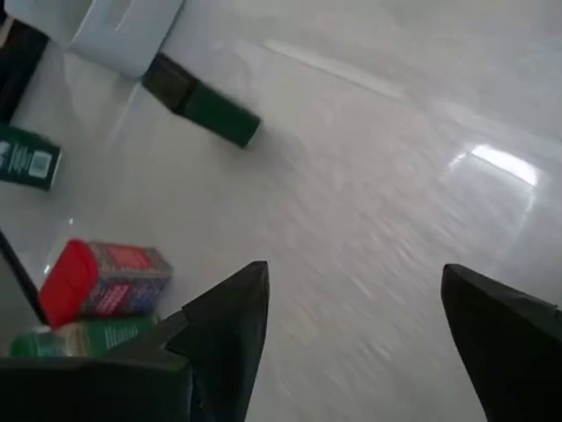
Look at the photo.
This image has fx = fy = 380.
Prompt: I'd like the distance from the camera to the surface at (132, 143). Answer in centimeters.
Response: 44.7 centimeters.

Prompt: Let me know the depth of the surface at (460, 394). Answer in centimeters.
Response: 21.9 centimeters.

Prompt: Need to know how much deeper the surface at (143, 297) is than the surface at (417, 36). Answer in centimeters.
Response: 8.0 centimeters.

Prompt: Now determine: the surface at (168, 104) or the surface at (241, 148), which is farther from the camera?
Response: The surface at (241, 148).

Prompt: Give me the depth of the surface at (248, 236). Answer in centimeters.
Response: 32.9 centimeters.

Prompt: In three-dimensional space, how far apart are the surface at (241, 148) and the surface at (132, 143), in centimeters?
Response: 16.2 centimeters.

